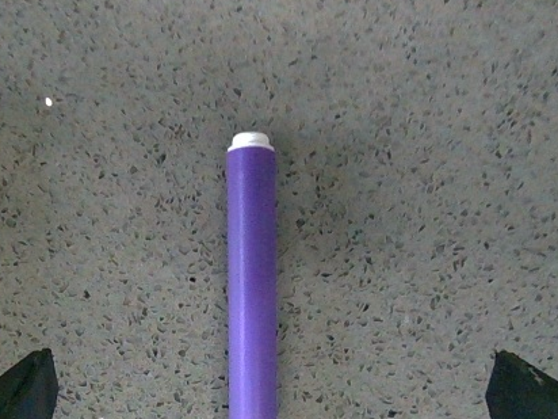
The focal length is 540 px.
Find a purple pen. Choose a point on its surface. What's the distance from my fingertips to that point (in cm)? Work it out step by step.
Where the fingertips would meet: pixel (265, 373), depth ≈ 10.2 cm
Purple pen: pixel (252, 261), depth ≈ 17.1 cm
Ahead = object depth - fingertip depth = 17.1 - 10.2 = 6.9 cm
Right of the fingertips ≈ 0.2 cm
Down from the fingertips ≈ -2.1 cm
Total distance = √(ahead² + right² + down²) = √(6.9² + 0.2² + (-2.1)²) = 7.2 cm
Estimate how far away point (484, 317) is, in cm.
17.9
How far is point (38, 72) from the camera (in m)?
0.19
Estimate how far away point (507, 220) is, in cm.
18.0
